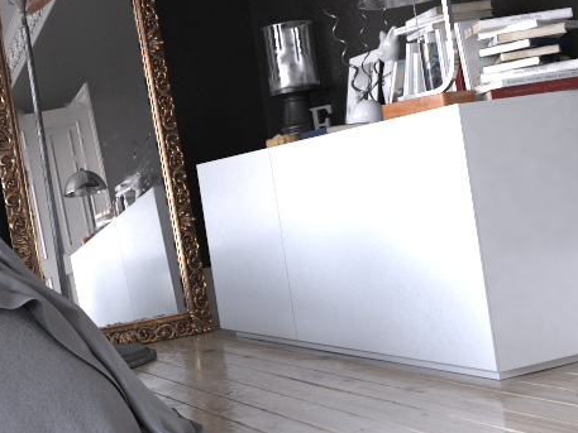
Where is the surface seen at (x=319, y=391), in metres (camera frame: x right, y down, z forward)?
(0.10, 0.60, 3.84)

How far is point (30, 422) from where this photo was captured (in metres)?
2.88

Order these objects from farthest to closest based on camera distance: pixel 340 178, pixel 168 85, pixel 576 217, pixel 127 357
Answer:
pixel 168 85 > pixel 127 357 > pixel 340 178 > pixel 576 217

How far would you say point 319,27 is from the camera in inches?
223

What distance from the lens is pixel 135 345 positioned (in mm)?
5349

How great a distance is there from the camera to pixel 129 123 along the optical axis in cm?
596

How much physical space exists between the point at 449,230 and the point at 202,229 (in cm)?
279

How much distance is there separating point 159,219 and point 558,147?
9.22 ft

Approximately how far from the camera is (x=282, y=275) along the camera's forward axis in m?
4.88

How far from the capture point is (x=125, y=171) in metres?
5.92

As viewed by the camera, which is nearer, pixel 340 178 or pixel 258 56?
pixel 340 178

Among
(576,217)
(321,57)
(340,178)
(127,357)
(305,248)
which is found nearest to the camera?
(576,217)

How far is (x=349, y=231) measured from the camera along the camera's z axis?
4.26 meters

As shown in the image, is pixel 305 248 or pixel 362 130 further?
pixel 305 248

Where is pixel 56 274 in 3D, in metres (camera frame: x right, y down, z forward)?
(-1.19, 0.30, 5.70)

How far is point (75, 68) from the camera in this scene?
5876 millimetres

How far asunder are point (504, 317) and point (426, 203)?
18.2 inches

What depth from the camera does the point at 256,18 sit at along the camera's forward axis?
6.34 m

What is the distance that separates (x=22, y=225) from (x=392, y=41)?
88.5 inches

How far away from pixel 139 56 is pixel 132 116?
13.4 inches

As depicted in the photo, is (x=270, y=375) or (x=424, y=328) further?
(x=270, y=375)

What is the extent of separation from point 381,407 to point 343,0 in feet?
8.32

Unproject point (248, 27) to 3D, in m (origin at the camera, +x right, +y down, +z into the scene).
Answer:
(-0.23, -1.08, 6.39)
